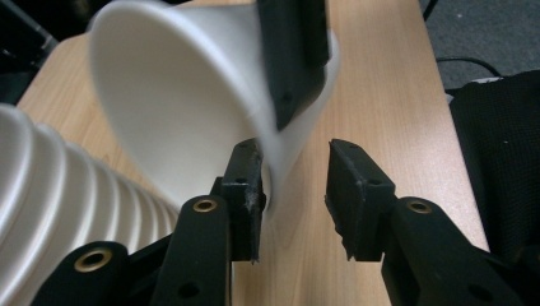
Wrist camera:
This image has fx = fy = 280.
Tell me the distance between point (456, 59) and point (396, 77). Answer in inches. 34.9 in
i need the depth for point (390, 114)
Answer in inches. 9.1 in
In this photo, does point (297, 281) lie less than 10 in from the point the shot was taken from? Yep
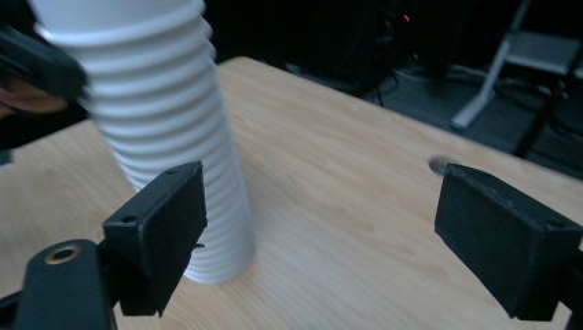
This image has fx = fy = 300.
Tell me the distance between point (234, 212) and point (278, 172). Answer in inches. 6.7 in
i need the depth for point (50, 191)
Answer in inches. 16.4 in
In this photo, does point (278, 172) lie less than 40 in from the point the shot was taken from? Yep
